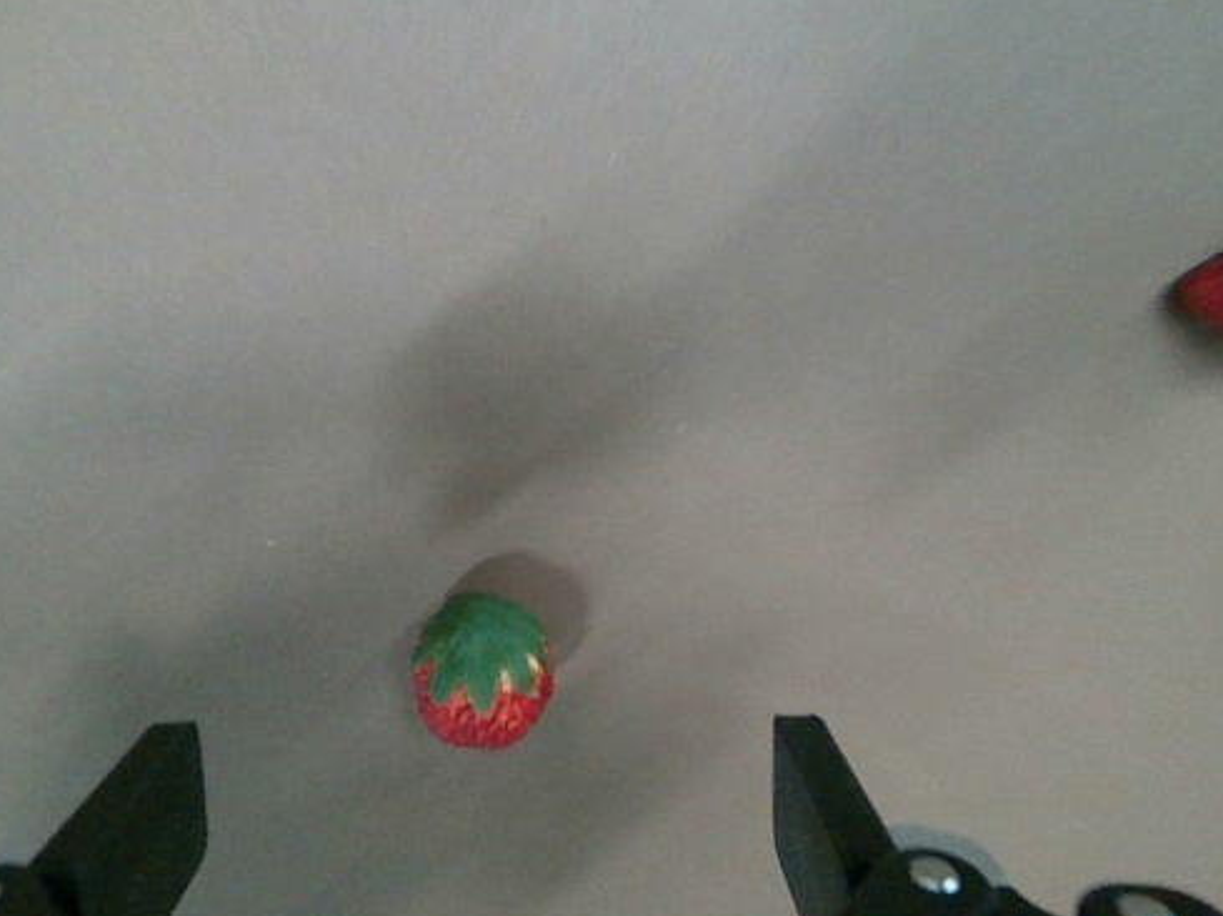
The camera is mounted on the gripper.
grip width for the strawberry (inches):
1.2
